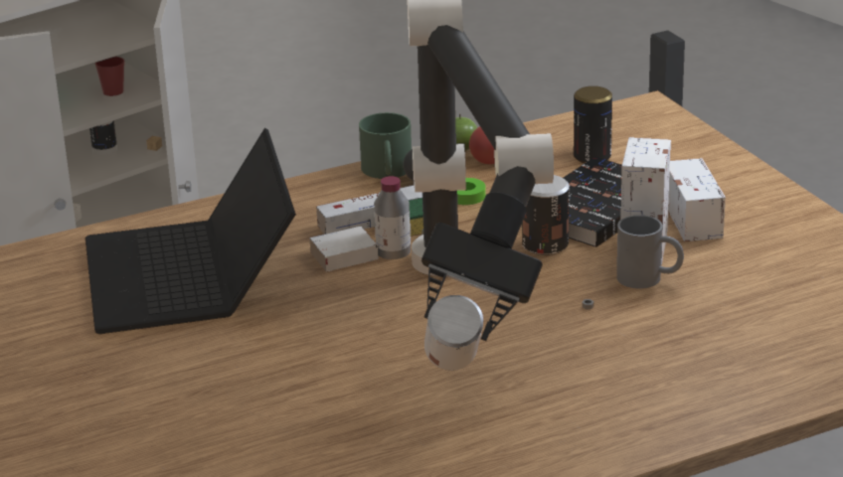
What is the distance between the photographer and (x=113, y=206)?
471.1 centimetres

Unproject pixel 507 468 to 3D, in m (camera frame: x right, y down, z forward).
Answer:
(0.112, 0.300, 2.411)

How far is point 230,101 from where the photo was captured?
18.658 feet

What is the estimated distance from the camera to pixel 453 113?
2.756 m

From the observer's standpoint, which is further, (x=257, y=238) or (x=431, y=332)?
(x=257, y=238)

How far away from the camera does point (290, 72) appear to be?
5876 millimetres

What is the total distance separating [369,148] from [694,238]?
1.916 feet

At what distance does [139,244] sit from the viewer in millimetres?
2955

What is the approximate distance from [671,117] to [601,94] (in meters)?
0.247

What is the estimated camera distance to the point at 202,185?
518.9 cm

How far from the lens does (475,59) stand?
2.640 meters

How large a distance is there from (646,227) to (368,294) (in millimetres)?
438

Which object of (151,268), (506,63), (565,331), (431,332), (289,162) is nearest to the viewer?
(431,332)

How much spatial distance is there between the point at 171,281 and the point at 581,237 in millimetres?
650

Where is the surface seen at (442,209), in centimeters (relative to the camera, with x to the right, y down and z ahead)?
(3.3, -4.5, 282.1)

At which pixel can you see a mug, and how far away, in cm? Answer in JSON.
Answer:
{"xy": [384, 144], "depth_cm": 312.0}

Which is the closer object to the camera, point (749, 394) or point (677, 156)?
point (749, 394)

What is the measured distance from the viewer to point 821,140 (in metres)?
5.318
